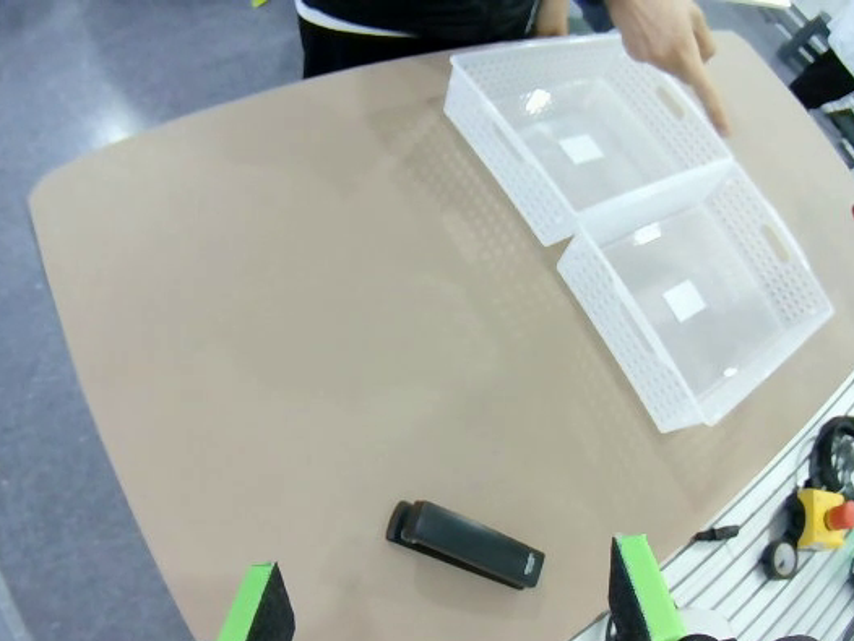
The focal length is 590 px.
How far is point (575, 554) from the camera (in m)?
0.47
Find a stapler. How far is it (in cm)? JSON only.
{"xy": [465, 547], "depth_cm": 41.1}
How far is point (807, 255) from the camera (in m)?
0.66
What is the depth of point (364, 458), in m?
0.46
